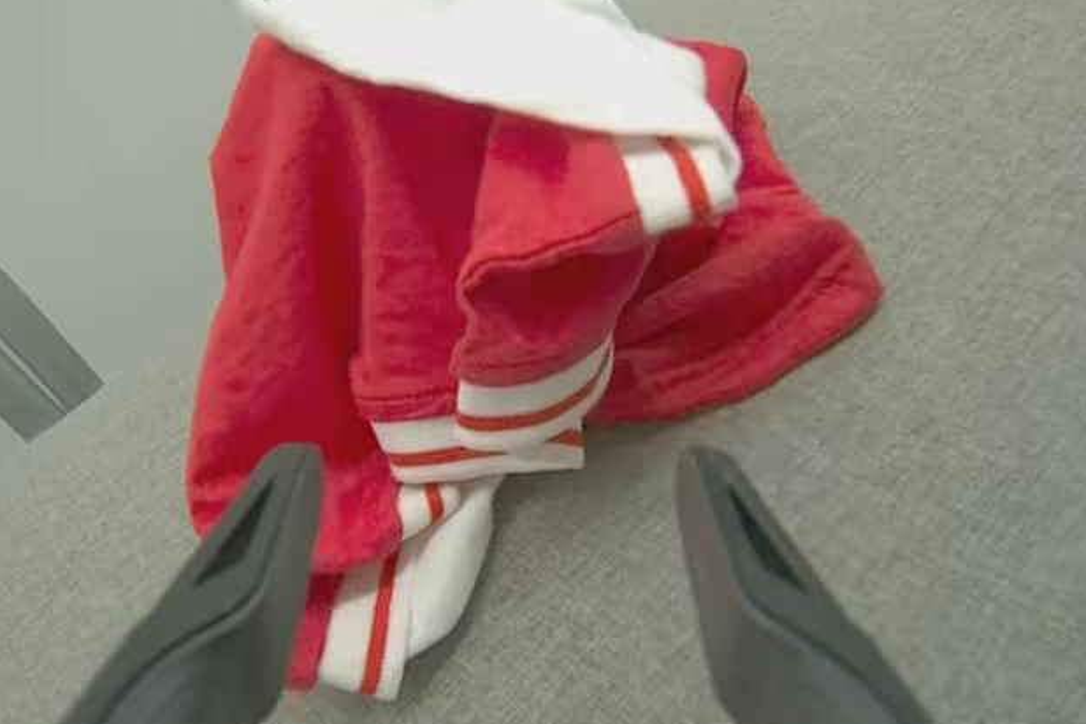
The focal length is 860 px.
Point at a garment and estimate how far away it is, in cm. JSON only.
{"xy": [533, 250], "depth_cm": 15.0}
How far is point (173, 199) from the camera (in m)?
0.695
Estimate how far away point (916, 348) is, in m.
0.205
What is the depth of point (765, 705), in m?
0.082
